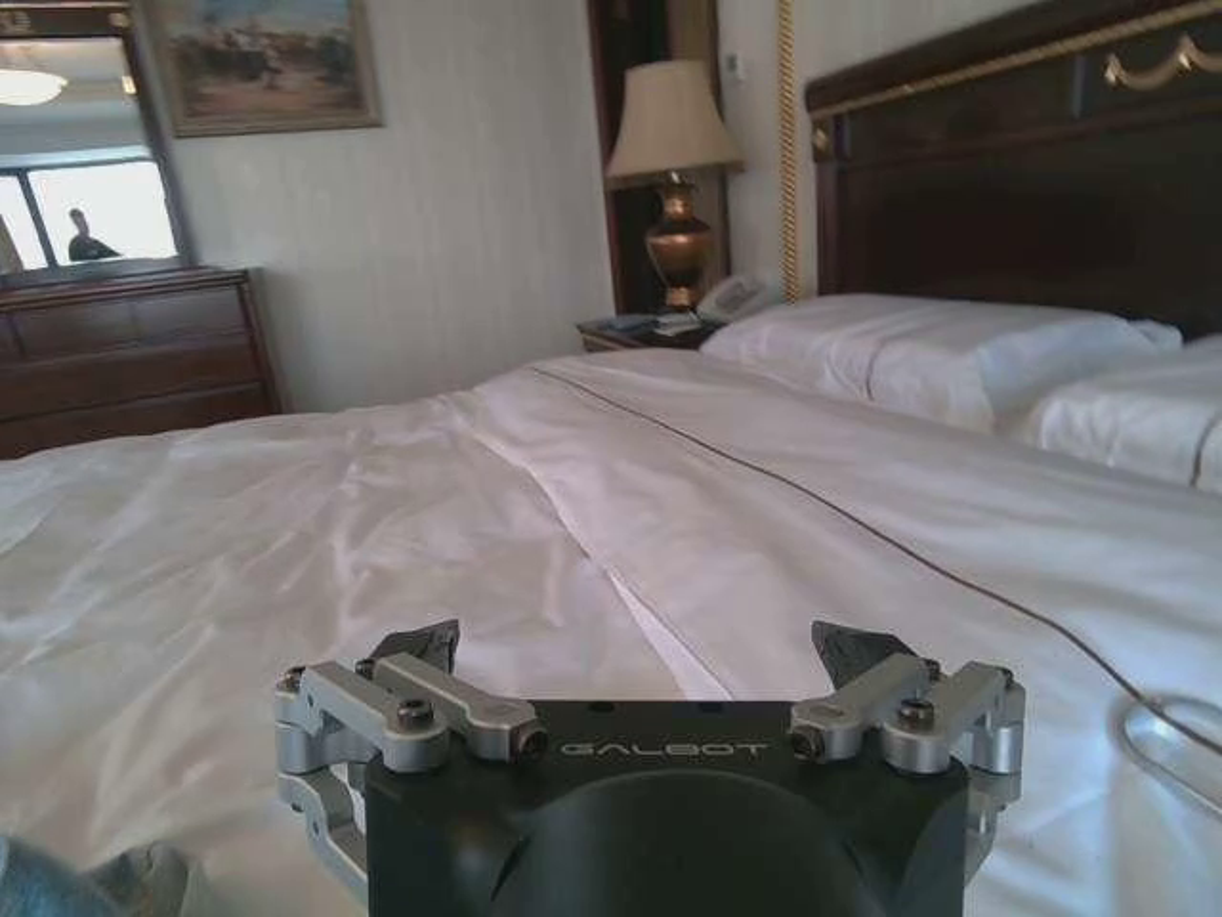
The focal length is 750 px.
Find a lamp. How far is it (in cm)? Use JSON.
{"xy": [673, 132], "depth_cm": 211.4}
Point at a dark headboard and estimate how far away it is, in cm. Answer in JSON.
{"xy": [1003, 161], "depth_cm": 139.7}
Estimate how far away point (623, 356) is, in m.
1.41
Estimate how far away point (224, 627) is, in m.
0.62
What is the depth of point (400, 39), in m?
3.05
